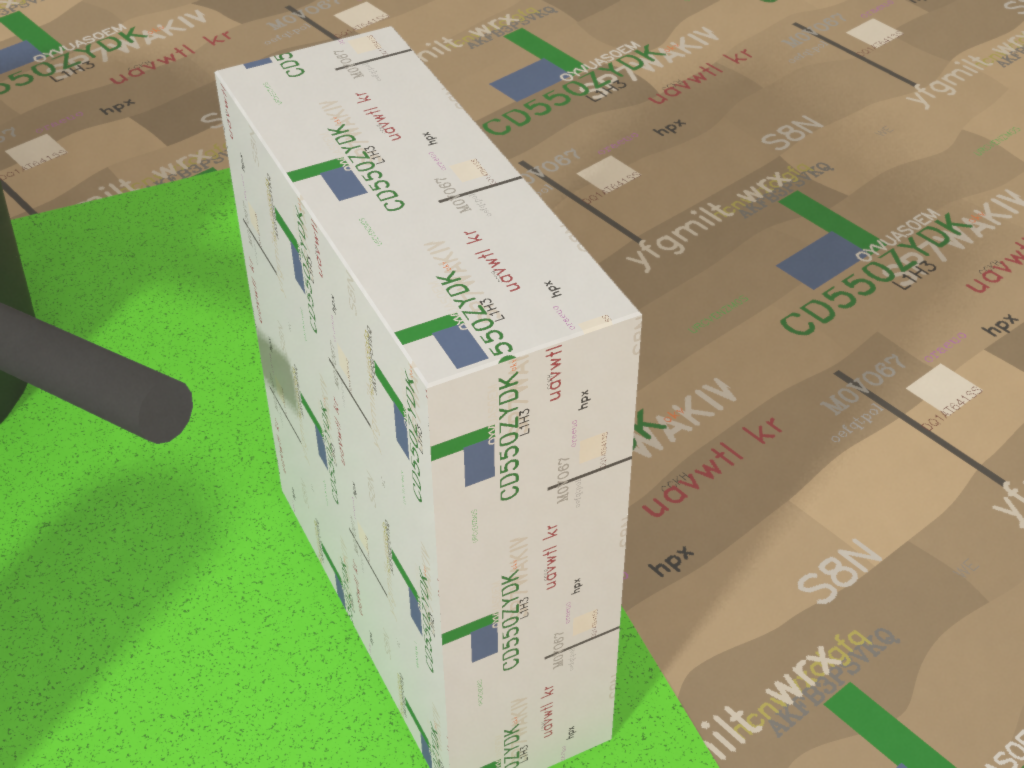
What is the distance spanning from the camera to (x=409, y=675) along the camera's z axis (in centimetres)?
52.1

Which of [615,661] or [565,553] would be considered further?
[615,661]

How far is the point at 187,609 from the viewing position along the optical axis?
1.948 feet

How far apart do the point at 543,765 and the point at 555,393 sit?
0.183 metres

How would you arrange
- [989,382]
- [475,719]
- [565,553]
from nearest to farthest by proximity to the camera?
[565,553]
[475,719]
[989,382]

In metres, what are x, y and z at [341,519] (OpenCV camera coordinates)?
(-0.061, 0.049, 0.543)

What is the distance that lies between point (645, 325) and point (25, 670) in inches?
12.52

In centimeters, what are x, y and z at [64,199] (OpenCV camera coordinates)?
(-23.5, -9.7, 79.1)

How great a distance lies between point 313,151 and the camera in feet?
1.520

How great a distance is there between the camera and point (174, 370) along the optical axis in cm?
69.4

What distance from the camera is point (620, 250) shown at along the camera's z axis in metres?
0.758

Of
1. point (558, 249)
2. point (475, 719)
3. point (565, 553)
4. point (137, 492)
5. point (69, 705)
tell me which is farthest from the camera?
point (137, 492)

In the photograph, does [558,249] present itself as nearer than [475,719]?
Yes

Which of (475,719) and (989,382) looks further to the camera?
(989,382)

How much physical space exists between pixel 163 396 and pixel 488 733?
0.512 feet

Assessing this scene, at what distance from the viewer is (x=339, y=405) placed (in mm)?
486

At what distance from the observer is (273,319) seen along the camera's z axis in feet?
1.771

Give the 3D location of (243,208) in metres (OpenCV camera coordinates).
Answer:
(-0.094, -0.061, 0.526)

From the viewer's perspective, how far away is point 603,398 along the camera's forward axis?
1.389 feet

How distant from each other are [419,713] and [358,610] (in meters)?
0.058

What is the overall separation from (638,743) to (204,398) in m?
0.259

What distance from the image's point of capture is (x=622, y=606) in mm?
594

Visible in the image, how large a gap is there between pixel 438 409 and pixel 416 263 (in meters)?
0.050
